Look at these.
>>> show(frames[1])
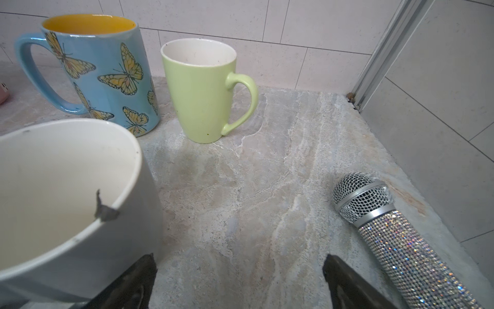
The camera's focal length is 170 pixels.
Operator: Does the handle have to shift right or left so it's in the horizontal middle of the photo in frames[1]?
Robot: right
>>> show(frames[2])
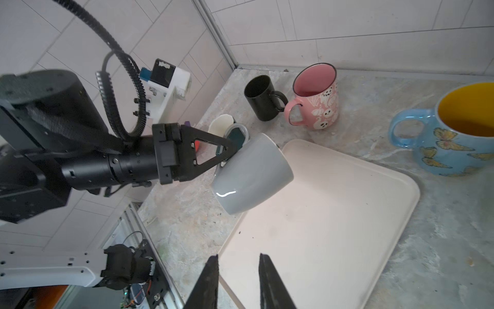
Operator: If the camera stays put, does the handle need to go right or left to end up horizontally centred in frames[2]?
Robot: left
